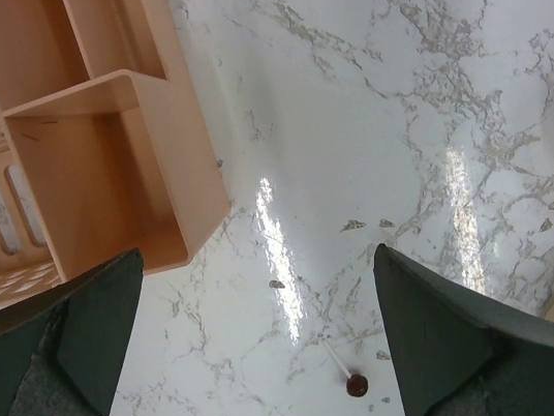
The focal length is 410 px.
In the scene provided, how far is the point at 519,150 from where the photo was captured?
23.6cm

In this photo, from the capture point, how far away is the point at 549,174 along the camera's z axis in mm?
238

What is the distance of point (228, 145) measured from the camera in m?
0.25

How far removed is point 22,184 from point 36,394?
0.754 feet

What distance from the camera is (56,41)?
21.5cm

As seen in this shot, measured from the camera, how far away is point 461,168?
9.50 inches

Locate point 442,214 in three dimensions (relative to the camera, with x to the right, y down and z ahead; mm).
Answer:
(100, 4, 248)

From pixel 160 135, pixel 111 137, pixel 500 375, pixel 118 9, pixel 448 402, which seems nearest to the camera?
pixel 500 375

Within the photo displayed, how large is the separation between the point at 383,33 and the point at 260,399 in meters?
0.25

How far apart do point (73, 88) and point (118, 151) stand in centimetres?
9.3

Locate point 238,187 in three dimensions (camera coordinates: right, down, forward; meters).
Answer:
(-0.025, -0.013, 0.255)

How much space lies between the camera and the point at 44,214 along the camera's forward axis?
0.17 metres

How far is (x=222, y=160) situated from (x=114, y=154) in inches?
2.68

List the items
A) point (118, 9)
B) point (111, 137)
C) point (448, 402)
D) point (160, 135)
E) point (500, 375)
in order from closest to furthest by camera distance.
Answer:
1. point (500, 375)
2. point (448, 402)
3. point (160, 135)
4. point (118, 9)
5. point (111, 137)

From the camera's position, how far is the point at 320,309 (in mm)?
268

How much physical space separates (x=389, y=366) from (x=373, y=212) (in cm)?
10.6

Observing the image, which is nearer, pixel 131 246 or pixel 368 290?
pixel 131 246

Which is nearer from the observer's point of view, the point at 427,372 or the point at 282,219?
the point at 427,372

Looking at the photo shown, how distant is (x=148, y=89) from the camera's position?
0.557ft

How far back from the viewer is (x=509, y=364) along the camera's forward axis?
0.07 m

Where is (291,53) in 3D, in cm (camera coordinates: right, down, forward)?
(0.9, -9.0, 23.5)

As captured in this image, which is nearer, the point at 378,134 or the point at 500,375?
the point at 500,375

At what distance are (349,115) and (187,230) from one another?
0.12m
